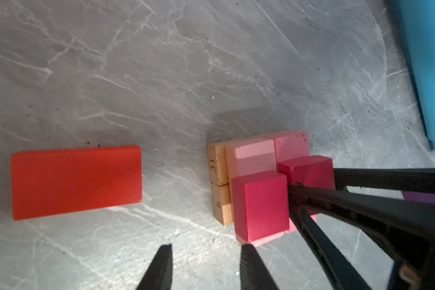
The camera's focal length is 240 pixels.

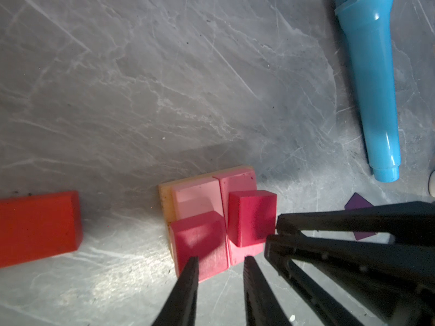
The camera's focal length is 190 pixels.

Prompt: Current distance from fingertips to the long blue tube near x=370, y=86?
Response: ~238 mm.

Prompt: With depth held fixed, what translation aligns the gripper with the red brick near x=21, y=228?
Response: 100 mm left, 18 mm up.

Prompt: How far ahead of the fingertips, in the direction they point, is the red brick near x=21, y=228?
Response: ~9 mm.

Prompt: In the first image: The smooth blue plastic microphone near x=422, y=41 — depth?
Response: ~238 mm.

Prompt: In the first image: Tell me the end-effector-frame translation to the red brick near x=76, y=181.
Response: 66 mm left, 6 mm up, 37 mm forward.

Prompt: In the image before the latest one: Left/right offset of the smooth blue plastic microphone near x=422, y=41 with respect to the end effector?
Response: 217 mm right.

